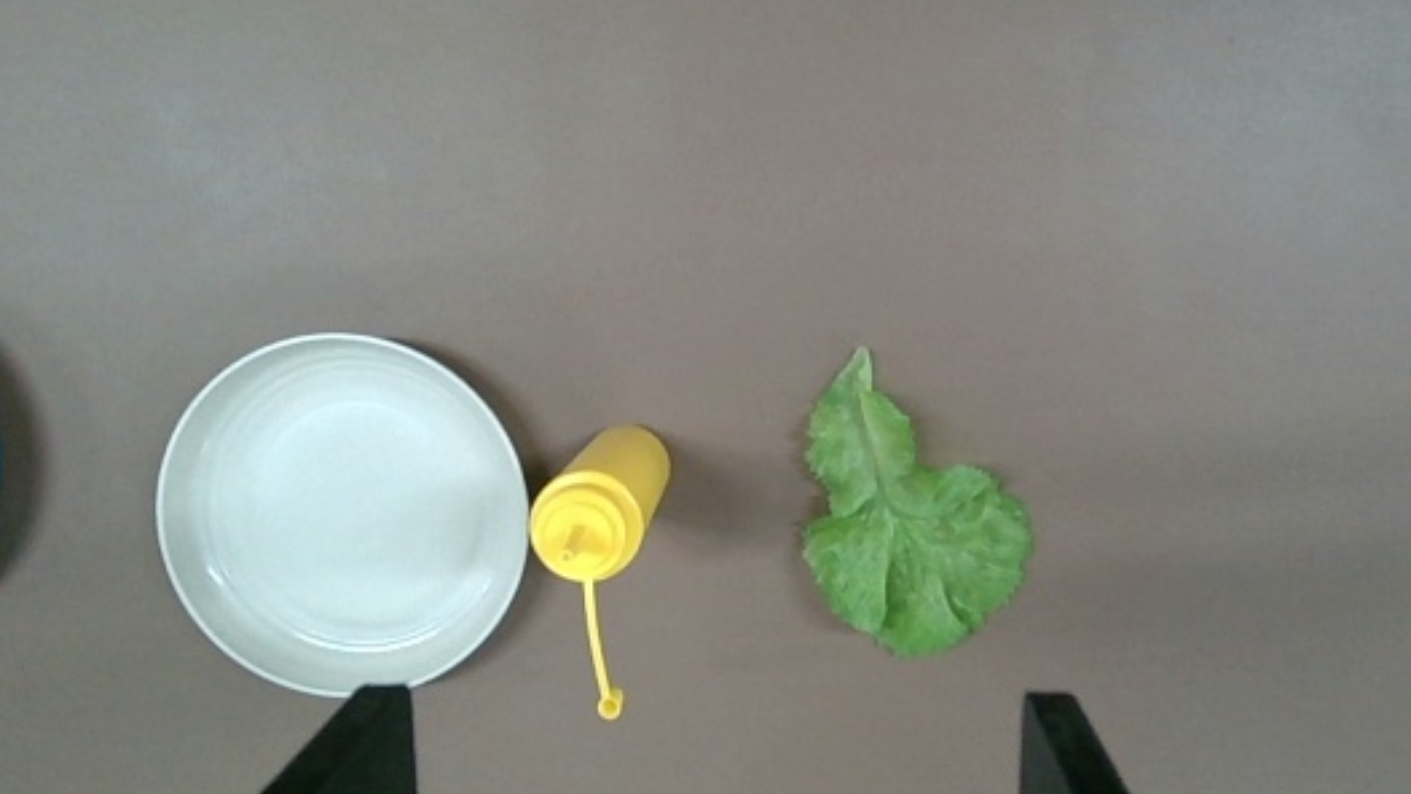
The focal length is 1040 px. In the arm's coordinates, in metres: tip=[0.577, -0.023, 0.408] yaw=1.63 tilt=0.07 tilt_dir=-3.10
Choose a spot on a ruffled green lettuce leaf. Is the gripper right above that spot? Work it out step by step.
Ruffled green lettuce leaf: at (910, 535)
Spot straight below the gripper: (768, 411)
Gap right in the picture: about 0.077 m
Gap up in the picture: about -0.068 m
Picture right, in the arm's axes = (cos(yaw), sin(yaw)) = (cos(1.63), sin(1.63)) = (-0.059, 0.998)
Picture up, in the arm's axes = (-sin(yaw), cos(yaw)) = (-0.998, -0.059)
Move = gap right * picture right + gap up * picture up = 0.077 * (-0.059, 0.998) + (-0.068) * (-0.998, -0.059) = (0.063, 0.081) m
Goal = tip + move = (0.577, -0.023) + (0.063, 0.081) = (0.640, 0.058) m
Length of the move = sqrt(0.063^2 + 0.081^2) = 0.103 m
Lined up (within 0.02 m)? 0.103 >= 0.02, so no
